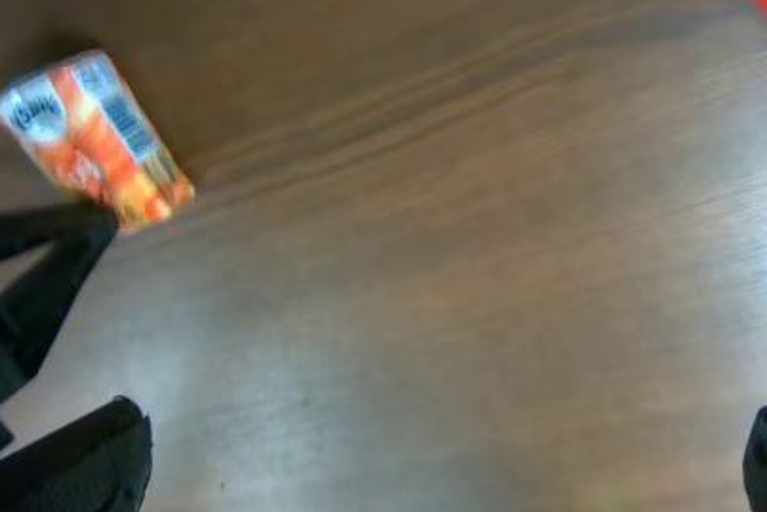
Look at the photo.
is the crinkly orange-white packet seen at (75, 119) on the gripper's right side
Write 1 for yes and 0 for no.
0
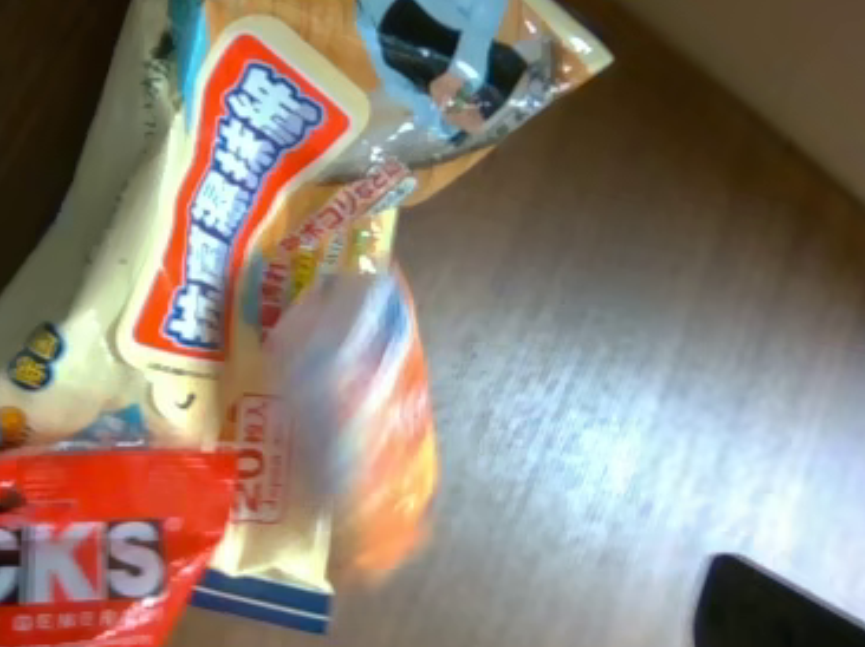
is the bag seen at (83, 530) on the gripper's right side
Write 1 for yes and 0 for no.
0
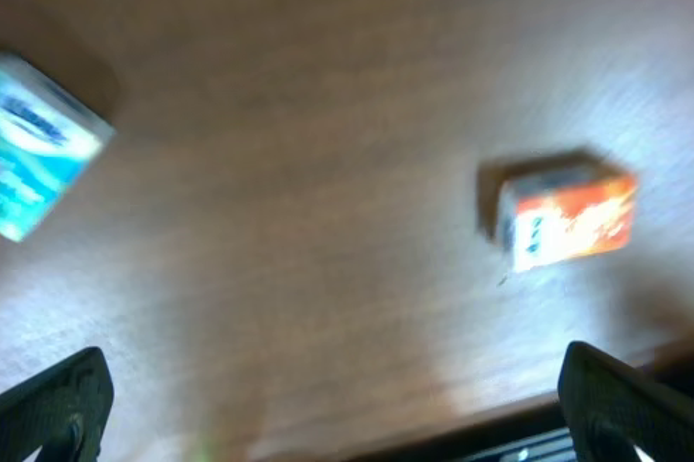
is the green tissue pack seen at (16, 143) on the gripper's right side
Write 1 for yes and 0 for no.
0
